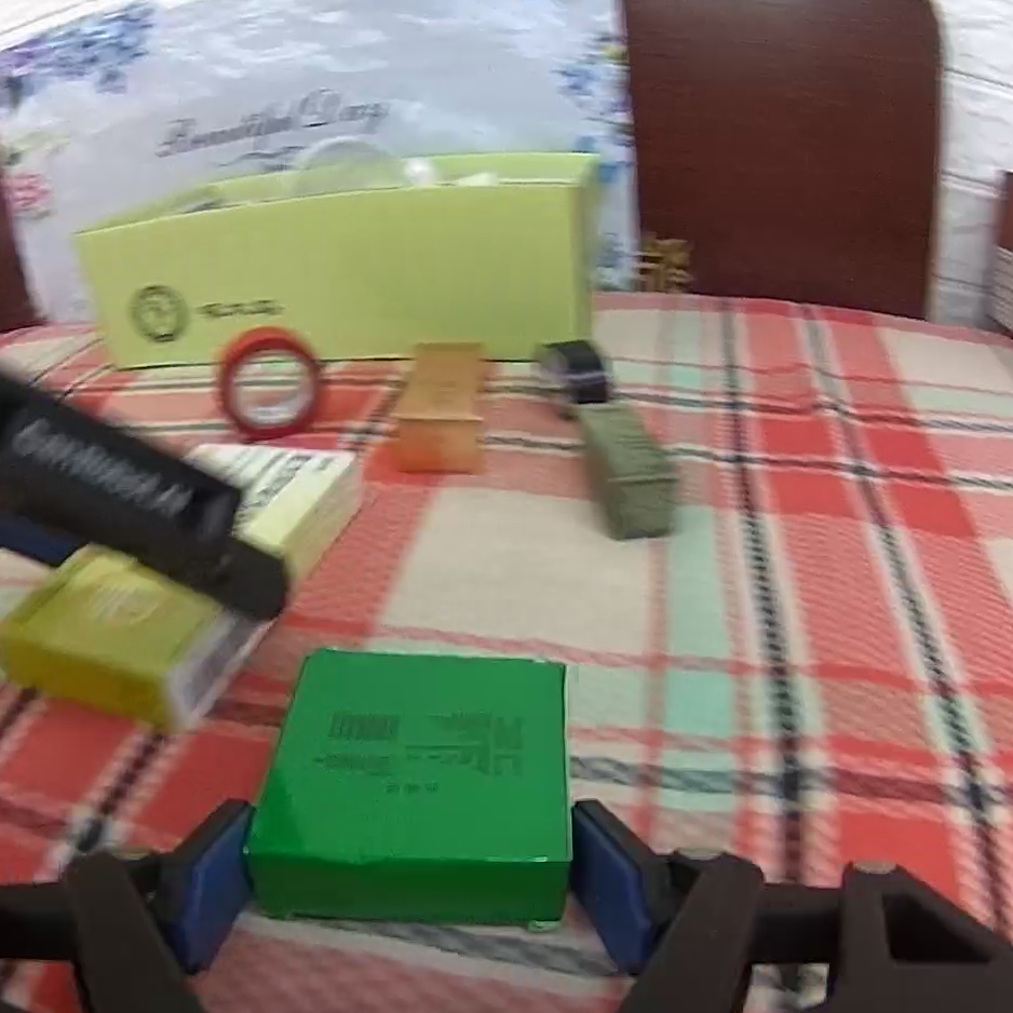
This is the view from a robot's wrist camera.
(1) Do you know how wide the green box seen at (415, 797) is? No need to be exact.
Solution: 5 cm
